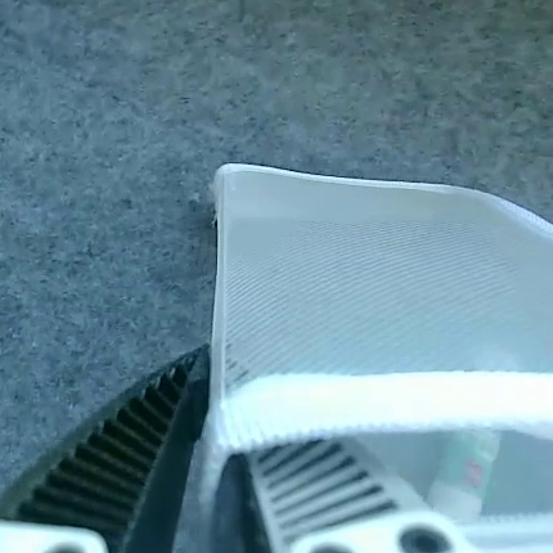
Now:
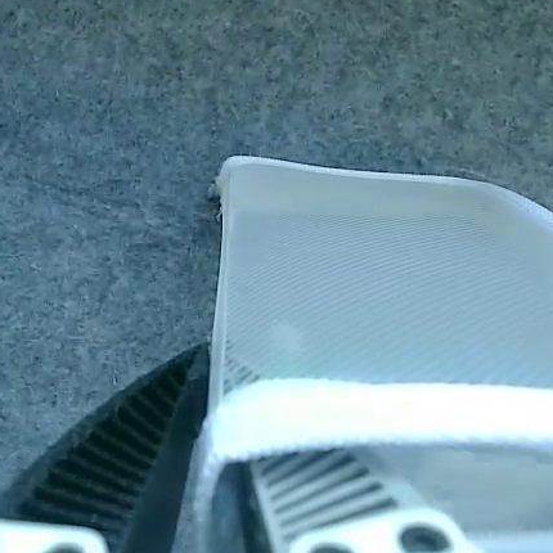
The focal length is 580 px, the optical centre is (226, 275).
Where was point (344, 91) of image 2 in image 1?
out of view
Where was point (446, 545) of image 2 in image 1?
on the gripper
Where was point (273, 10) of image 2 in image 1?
[528, 78]
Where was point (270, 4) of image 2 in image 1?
[527, 72]
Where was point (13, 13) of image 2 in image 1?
[287, 35]
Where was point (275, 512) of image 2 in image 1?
on the gripper
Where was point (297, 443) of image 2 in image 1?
moved
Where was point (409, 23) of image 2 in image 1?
out of view
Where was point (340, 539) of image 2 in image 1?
on the gripper
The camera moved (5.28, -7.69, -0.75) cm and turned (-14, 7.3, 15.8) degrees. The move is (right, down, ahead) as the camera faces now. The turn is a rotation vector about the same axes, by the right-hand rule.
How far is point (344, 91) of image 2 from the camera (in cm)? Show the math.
Same point in image 1: out of view, so can't triangulate
Depth ≈ 28.2 cm
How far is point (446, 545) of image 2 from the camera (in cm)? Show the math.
Same point in image 1: it moves with the camera, so can't triangulate
Depth ≈ 7.3 cm
